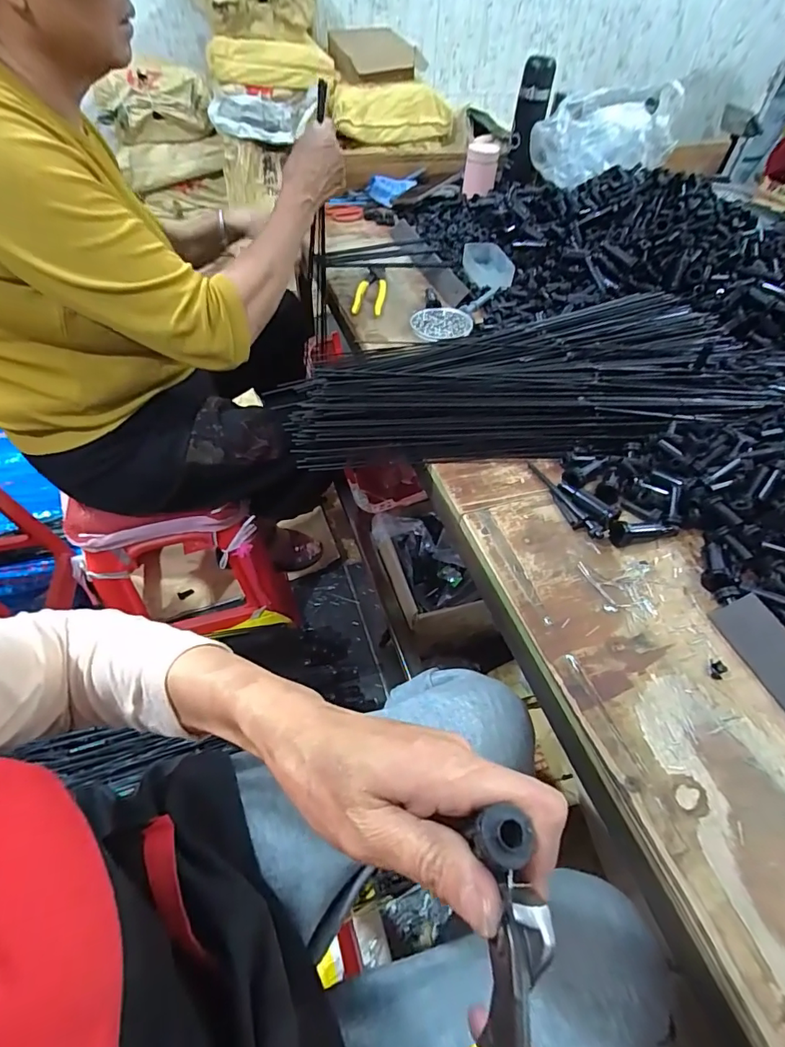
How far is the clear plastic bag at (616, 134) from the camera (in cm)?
95.4
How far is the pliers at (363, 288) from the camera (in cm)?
77.4
